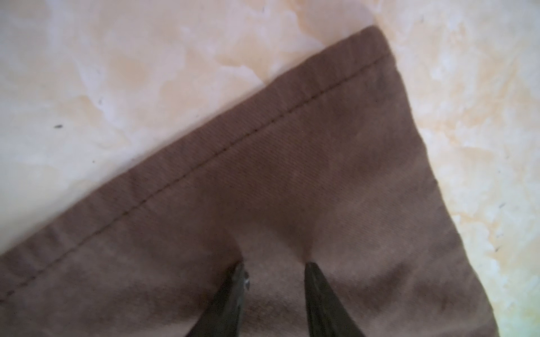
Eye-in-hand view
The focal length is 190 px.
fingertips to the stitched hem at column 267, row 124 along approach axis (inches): 0.8
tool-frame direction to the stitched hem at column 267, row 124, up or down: up
